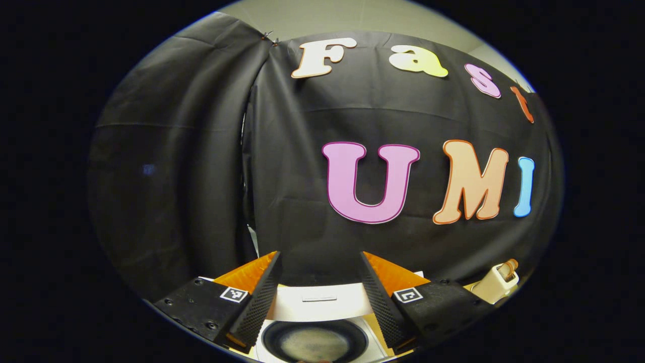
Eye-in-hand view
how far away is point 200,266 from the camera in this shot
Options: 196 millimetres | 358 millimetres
358 millimetres
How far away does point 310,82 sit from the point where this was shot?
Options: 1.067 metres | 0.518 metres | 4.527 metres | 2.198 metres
0.518 metres
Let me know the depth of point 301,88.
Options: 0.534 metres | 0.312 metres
0.534 metres
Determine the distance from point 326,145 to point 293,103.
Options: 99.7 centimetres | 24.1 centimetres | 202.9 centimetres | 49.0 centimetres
24.1 centimetres
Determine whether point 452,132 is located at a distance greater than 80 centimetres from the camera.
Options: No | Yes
No
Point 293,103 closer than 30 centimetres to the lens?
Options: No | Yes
No
